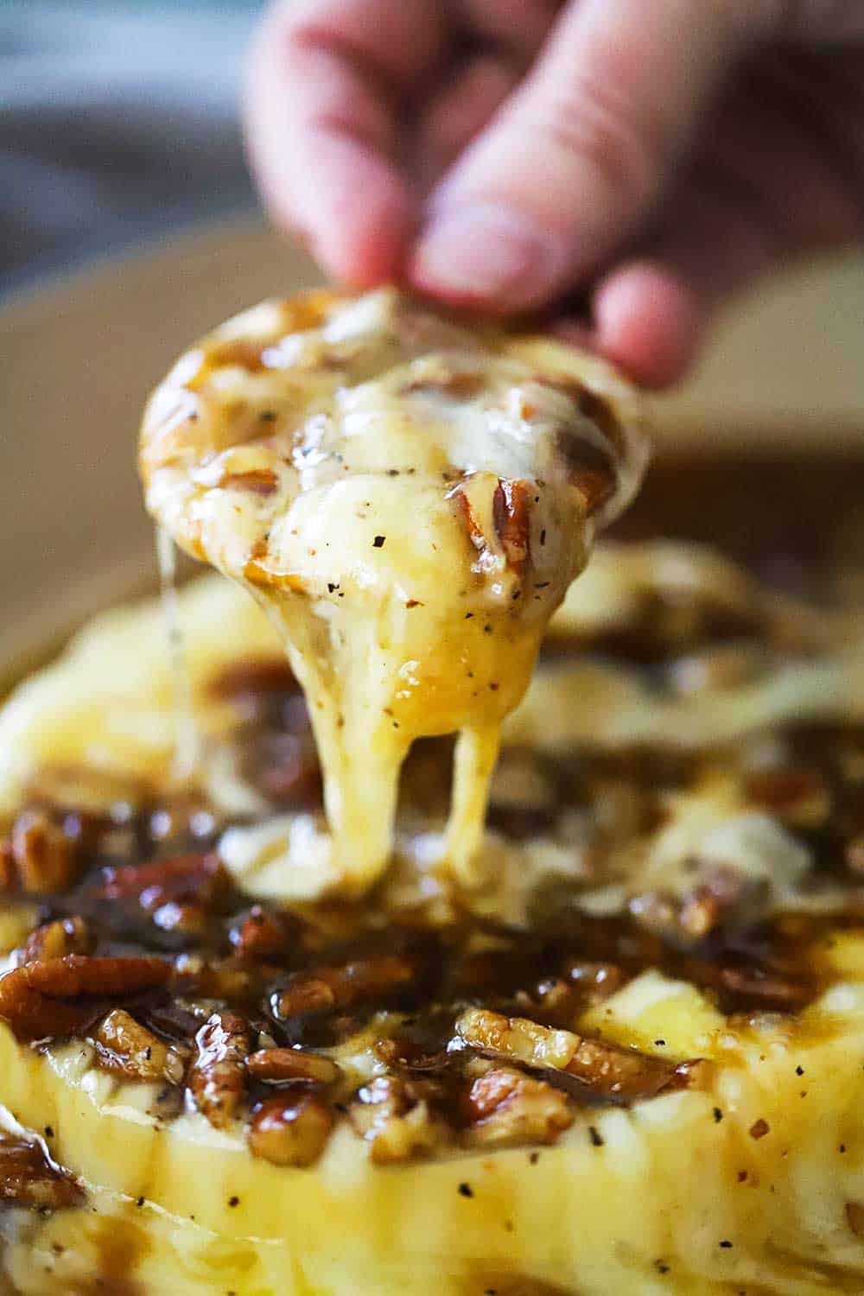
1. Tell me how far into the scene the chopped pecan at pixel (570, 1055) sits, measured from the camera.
approximately 8.4 inches
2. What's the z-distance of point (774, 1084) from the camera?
approximately 8.4 inches
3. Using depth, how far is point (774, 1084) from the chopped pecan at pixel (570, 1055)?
approximately 0.8 inches
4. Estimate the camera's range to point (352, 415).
approximately 8.9 inches
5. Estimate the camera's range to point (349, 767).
approximately 8.9 inches
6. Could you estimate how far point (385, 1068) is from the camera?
approximately 8.4 inches
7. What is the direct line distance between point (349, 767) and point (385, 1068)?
approximately 1.2 inches
